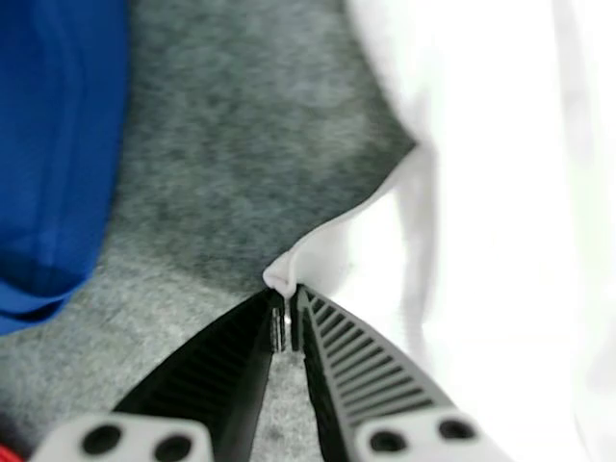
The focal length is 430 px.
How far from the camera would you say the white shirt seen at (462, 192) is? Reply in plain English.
The white shirt seen at (462, 192) appears at a camera distance of 111mm.
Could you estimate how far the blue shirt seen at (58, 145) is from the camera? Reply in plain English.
The blue shirt seen at (58, 145) lies at roughly 101mm from the camera.
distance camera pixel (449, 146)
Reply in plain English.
Judging by eye, pixel (449, 146) is 107mm from the camera.
